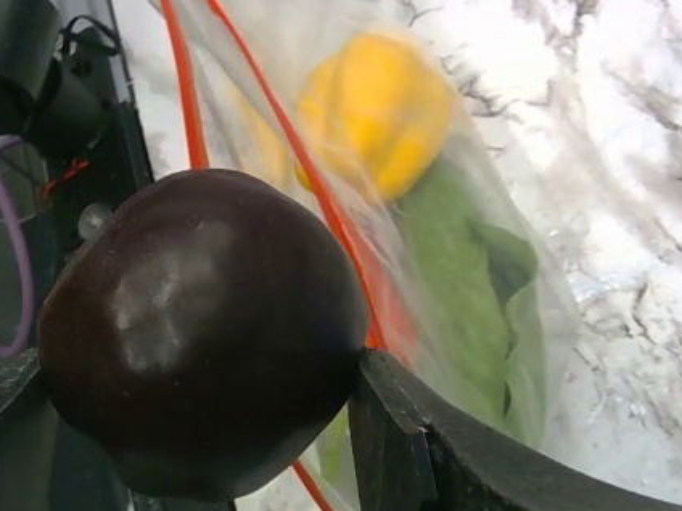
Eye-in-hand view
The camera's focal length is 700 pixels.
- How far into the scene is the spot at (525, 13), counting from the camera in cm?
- around 44.5 cm
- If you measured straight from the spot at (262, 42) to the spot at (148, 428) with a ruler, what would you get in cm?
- around 43.0 cm
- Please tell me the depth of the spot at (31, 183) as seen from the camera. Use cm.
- around 53.1 cm
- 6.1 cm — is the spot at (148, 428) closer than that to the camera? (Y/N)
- N
